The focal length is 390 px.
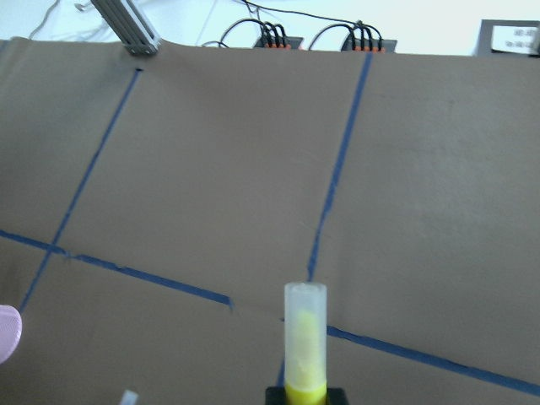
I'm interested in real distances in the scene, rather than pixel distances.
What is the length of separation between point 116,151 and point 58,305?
9.81 inches

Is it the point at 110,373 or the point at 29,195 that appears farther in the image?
the point at 29,195

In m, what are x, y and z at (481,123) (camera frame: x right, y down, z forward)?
(0.264, -0.098, 0.490)

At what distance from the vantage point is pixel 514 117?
482 mm

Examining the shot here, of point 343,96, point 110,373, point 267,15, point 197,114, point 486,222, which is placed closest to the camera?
point 486,222

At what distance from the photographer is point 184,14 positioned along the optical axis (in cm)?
90.2

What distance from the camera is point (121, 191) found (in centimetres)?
59.9

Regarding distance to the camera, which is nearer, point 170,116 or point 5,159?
point 170,116

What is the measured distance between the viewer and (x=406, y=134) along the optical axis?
511mm

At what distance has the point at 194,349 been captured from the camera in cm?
46.7

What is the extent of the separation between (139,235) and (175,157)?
5.16 inches

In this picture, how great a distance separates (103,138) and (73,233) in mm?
169

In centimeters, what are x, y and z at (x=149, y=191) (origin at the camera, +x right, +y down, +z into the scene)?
(-18.2, -1.5, 58.6)

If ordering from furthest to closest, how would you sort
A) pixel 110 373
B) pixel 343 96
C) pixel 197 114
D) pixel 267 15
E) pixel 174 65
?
pixel 267 15 → pixel 174 65 → pixel 197 114 → pixel 343 96 → pixel 110 373

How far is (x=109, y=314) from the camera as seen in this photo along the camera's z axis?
1.699 ft

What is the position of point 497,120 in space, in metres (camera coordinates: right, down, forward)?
(0.282, -0.101, 0.486)

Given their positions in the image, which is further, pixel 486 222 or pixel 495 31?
pixel 495 31

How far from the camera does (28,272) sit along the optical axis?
1.909ft

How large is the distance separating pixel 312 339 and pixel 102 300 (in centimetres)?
43.0

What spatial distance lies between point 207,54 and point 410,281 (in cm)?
49.4

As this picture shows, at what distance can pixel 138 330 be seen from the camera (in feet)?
1.631

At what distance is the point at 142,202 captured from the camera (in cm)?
58.0

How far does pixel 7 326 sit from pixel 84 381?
0.464 ft
